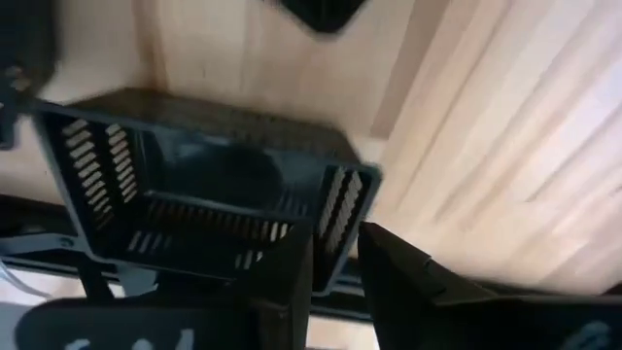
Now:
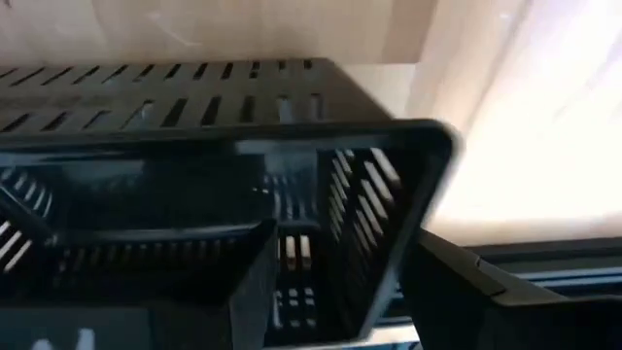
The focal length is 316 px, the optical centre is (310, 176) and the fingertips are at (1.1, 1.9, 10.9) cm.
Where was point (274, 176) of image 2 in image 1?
[285, 184]
